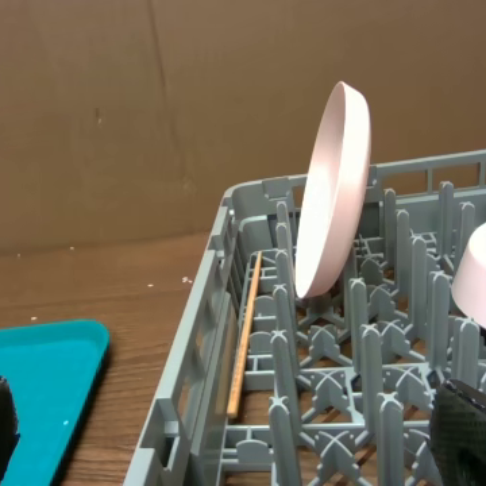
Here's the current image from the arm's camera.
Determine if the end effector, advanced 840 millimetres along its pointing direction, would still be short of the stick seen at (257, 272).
no

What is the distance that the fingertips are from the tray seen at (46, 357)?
roughly 0.400 metres

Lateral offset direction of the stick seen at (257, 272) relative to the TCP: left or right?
right

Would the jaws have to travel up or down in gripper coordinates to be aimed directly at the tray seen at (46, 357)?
down

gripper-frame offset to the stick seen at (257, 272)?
0.036 metres right, 0.155 metres down, 0.344 metres forward

